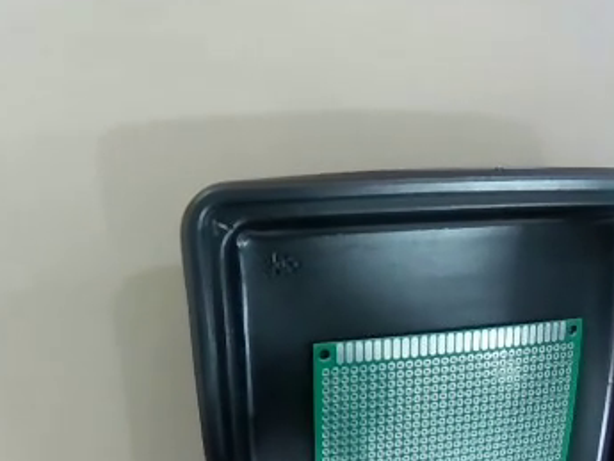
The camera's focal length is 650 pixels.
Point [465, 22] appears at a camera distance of 15.9 cm.
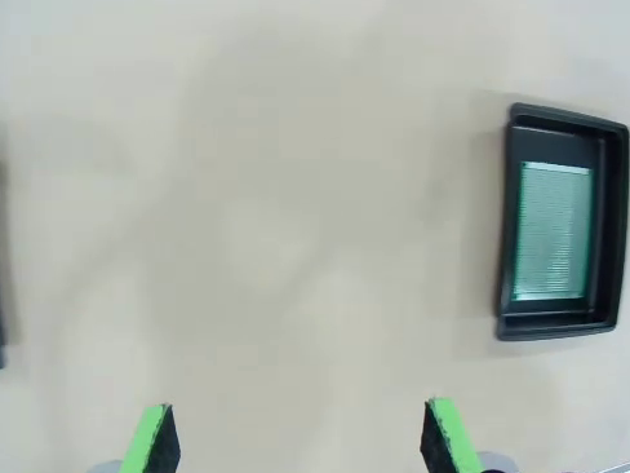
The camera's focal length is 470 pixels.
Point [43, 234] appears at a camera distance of 33.2 cm.
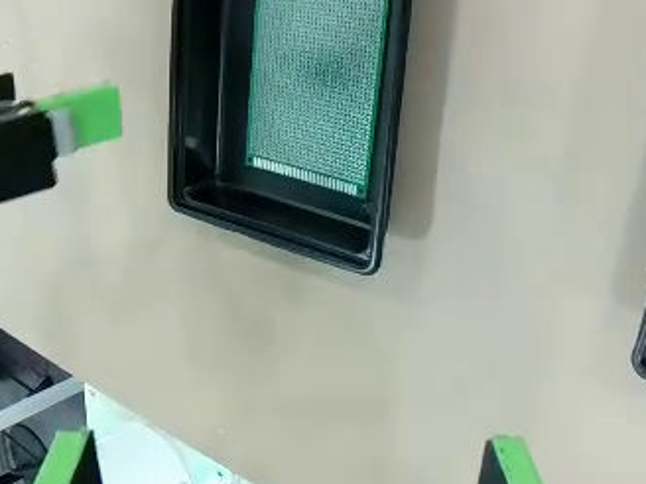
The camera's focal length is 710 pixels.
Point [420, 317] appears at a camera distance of 35.3 cm.
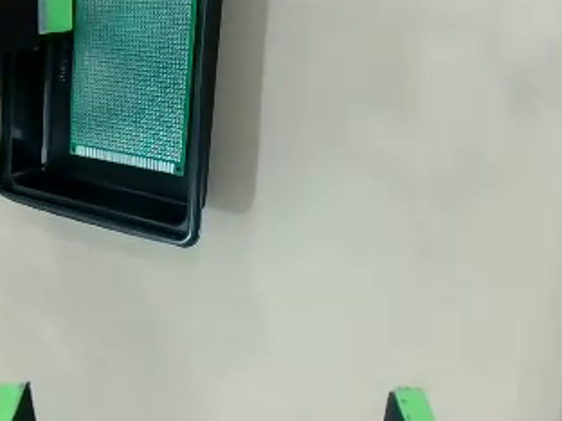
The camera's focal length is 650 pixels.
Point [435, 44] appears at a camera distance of 26.3 cm.
